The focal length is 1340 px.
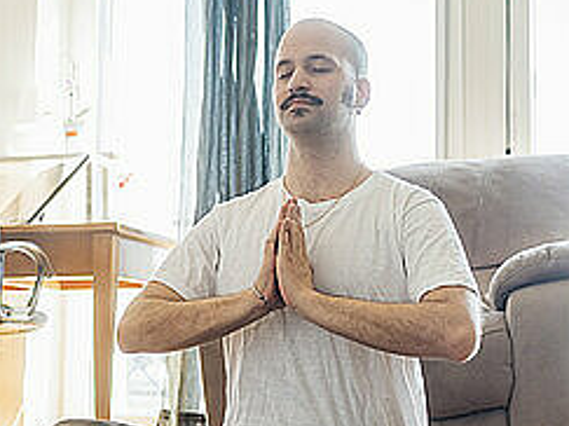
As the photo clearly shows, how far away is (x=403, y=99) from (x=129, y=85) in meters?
1.31

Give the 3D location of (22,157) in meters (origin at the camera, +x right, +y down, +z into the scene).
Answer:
(-1.07, -0.22, 5.43)

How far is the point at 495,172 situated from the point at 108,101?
7.58ft

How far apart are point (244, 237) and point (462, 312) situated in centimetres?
44

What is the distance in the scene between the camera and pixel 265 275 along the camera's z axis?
2.12 meters

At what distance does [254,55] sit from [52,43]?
1170 mm

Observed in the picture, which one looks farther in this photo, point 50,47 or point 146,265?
point 50,47

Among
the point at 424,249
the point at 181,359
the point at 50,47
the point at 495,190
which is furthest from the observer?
the point at 50,47

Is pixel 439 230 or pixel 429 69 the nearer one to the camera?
pixel 439 230

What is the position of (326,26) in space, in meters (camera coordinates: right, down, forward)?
(0.07, -0.32, 2.31)

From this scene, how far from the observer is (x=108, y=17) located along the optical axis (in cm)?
589

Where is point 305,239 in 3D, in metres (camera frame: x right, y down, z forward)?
(0.03, 0.04, 2.22)

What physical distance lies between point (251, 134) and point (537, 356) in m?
1.87

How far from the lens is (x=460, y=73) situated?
500 cm

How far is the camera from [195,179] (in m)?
5.02

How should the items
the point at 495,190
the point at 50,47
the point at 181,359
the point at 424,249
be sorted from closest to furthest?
the point at 424,249 < the point at 495,190 < the point at 181,359 < the point at 50,47

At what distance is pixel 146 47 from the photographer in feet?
19.1

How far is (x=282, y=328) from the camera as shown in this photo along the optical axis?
7.17ft

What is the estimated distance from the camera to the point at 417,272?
7.01 feet

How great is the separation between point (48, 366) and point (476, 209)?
2321 mm

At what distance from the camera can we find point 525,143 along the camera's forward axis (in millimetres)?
4854

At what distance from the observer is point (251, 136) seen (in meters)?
4.91

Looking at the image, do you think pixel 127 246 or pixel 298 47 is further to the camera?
pixel 127 246
